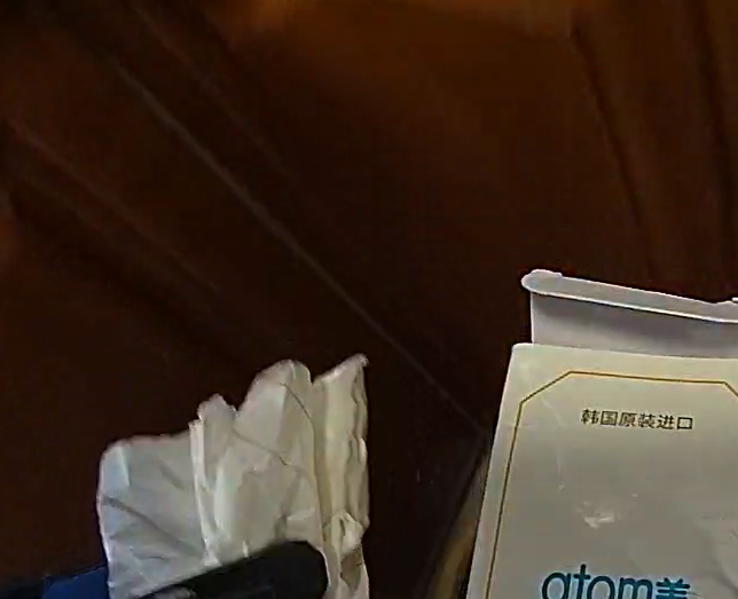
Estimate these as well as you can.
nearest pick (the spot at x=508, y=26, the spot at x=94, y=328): The spot at x=508, y=26
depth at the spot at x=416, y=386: 66 cm
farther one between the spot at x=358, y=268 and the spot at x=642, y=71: The spot at x=358, y=268
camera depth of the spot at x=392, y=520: 67 cm
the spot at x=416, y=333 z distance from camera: 63 cm
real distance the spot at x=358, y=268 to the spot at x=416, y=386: 16 cm
